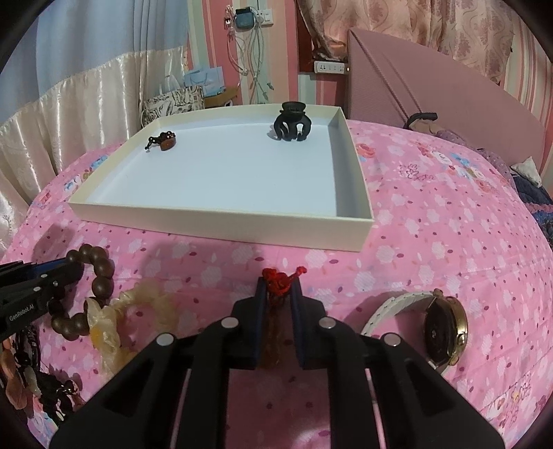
### How far away from the viewer does point (297, 134) sit, in cm?
I'd say 26.3 centimetres.

### how far away is point (211, 165) from the camera in this shot
(in cm)
Approximately 24.1 centimetres.

### Estimate the camera's range to point (338, 353). (in cm)
Around 5.8 centimetres.

### Give me the range from the camera to point (426, 276). (in cm)
I'd say 12.7 centimetres.

### Check whether the distance from the camera to point (368, 170) exceeds 31 centimetres. Answer yes or no.
no

### Estimate depth: point (179, 182). (in cm)
Somewhere near 22.4 centimetres.

### quick q: point (174, 60) under 200 centimetres from the cam? Answer yes or no.
yes

### Between point (426, 276) and point (211, 165), what's the distance, in cm?
Approximately 24.7 centimetres.

